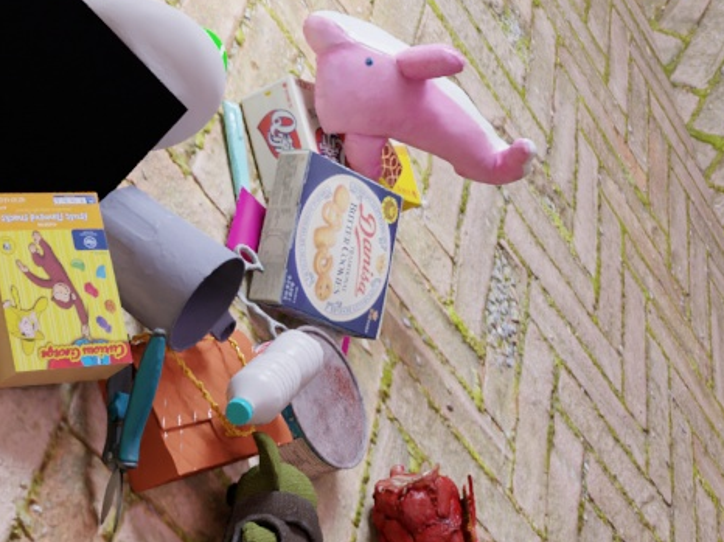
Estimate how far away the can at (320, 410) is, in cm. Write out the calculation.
Edge pixels: (314, 329), (325, 470)
True span across the line of sight ≈ 12.4 cm
Apparent span = √((325 − 314)² + (470 − 329)²) = 141 px
Focal length ≈ 1430 px
Distance = focal length × true span ÷ apparent span = 1430 × 12.4 ÷ 141 = 125.8 cm
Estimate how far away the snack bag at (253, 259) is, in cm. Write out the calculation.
Edge pixels: (248, 206), (345, 355)
True span across the line of sight ≈ 16.7 cm
Apparent span = √((345 − 248)² + (355 − 206)²) = 178 px
Distance = focal length × true span ÷ apparent span = 1430 × 16.7 ÷ 178 = 134.2 cm
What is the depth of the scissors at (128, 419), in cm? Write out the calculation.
Edge pixels: (156, 330), (103, 529)
True span across the line of sight ≈ 14.4 cm
Apparent span = √((156 − 103)² + (529 − 330)²) = 206 px
Distance = focal length × true span ÷ apparent span = 1430 × 14.4 ÷ 206 = 100.0 cm
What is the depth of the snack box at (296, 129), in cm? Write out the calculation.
Edge pixels: (243, 123), (409, 149)
True span across the line of sight ≈ 17.1 cm
Apparent span = √((409 − 243)² + (149 − 123)²) = 168 px
Distance = focal length × true span ÷ apparent span = 1430 × 17.1 ÷ 168 = 145.6 cm
